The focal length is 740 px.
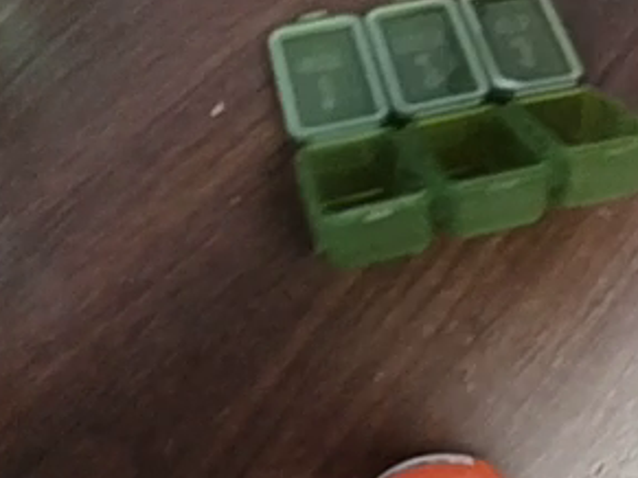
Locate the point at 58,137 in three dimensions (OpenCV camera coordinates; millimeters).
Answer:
(-79, -31, 214)

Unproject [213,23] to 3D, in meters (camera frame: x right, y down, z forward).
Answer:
(-0.033, -0.066, 0.220)

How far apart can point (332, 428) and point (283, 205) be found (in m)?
0.063

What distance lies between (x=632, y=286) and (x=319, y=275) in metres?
0.089

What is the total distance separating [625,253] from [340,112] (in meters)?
0.091

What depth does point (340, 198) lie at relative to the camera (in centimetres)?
19.5

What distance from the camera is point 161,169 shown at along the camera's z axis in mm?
210

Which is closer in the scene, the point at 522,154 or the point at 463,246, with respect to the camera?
the point at 522,154

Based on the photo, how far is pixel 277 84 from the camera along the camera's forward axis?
21.4 cm

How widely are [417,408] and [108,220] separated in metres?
0.102

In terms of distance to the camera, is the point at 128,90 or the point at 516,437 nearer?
the point at 516,437

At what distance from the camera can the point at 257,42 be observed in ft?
0.714

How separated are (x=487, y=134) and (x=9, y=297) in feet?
0.473

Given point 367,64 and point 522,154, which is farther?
point 367,64

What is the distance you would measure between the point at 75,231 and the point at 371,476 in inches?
4.26

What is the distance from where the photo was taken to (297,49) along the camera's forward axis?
0.214 m

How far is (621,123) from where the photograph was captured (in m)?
0.183

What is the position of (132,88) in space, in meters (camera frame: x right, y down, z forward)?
(-0.057, -0.045, 0.216)

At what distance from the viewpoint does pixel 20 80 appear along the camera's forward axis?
0.219m

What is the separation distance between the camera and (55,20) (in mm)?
223

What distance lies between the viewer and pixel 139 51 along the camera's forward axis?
219 mm
